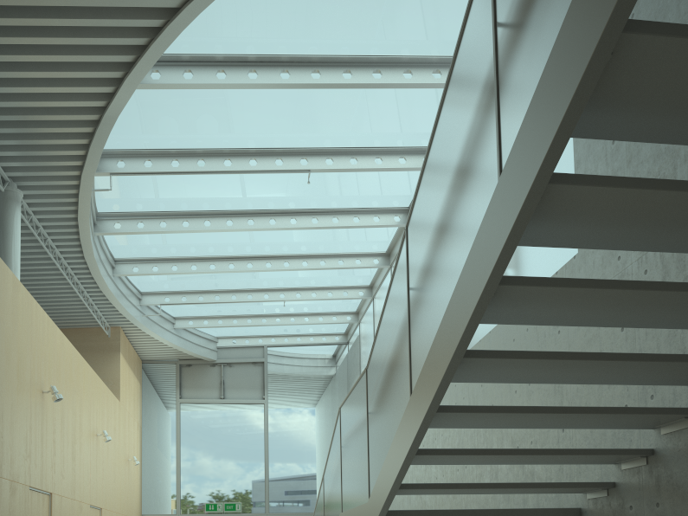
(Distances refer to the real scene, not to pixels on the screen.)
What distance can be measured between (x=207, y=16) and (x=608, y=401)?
186 inches

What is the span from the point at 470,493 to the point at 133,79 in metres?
4.52

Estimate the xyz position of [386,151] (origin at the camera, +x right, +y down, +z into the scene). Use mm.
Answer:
(515, -1201, 9709)

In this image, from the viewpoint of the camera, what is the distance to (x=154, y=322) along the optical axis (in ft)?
47.8

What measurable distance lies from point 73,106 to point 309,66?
2232 mm

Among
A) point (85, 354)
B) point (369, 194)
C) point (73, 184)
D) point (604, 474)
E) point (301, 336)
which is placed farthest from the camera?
point (301, 336)

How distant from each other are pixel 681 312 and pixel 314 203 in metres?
7.93

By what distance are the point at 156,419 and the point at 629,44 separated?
1558 cm

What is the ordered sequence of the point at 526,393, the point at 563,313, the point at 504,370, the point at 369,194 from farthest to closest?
1. the point at 369,194
2. the point at 526,393
3. the point at 504,370
4. the point at 563,313

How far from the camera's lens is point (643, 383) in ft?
12.7

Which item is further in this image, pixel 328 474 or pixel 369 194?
pixel 369 194

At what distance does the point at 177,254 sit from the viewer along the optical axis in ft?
40.3

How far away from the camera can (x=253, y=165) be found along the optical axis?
9.77 m

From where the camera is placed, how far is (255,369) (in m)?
17.2

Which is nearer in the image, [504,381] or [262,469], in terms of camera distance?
[504,381]

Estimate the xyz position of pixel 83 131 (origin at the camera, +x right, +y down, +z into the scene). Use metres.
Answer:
(-2.47, -1.13, 7.74)

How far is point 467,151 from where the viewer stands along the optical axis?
10.7 feet

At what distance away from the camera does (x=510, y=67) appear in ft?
9.31

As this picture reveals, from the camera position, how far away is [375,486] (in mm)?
4827

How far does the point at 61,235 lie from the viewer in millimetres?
9975

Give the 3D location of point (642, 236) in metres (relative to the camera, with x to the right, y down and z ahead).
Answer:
(1.13, -0.07, 2.94)

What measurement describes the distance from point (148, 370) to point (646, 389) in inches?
548

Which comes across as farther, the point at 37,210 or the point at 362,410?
the point at 37,210
